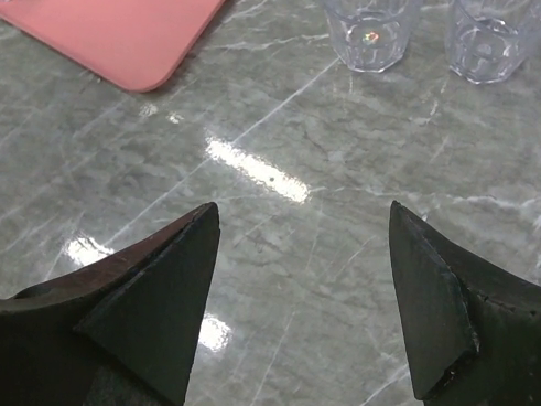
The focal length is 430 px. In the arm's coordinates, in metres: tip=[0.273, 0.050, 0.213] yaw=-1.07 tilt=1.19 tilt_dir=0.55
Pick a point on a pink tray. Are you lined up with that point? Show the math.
Pink tray: at (126, 14)
Where the gripper would land if it went straight down: (343, 262)
Offset right in the image ≈ -0.215 m
Offset up in the image ≈ 0.242 m
Image right, in the arm's axes = (cos(yaw), sin(yaw)) = (cos(-1.07), sin(-1.07)) = (0.480, -0.877)
Image up, in the arm's axes = (-sin(yaw), cos(yaw)) = (0.877, 0.480)
Move = offset right × image right + offset up × image up = -0.215 × (0.480, -0.877) + 0.242 × (0.877, 0.480) = (0.109, 0.305) m
Goal = tip + move = (0.273, 0.050) + (0.109, 0.305) = (0.382, 0.355) m
Length of the move = √(0.109² + 0.305²) = 0.324 m
Lined up (within 0.02 m)? 0.324 ≥ 0.02, so no
